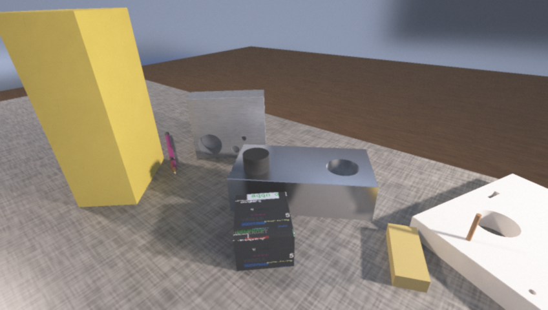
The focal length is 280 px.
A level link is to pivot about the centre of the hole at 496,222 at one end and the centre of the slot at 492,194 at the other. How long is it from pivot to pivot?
5.0 cm
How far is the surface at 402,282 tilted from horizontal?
90°
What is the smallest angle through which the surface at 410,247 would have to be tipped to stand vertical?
90°
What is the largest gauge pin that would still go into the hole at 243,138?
0.8 cm
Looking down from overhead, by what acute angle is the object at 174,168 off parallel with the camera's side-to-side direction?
67°
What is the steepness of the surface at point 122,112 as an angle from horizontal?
90°
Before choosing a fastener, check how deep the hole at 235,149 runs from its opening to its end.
0.7 cm
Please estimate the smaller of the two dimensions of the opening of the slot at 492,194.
0.6 cm
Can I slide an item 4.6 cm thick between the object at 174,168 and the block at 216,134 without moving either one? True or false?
false
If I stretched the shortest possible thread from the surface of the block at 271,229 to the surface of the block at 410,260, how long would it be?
8.3 cm
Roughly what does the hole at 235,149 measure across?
1.2 cm
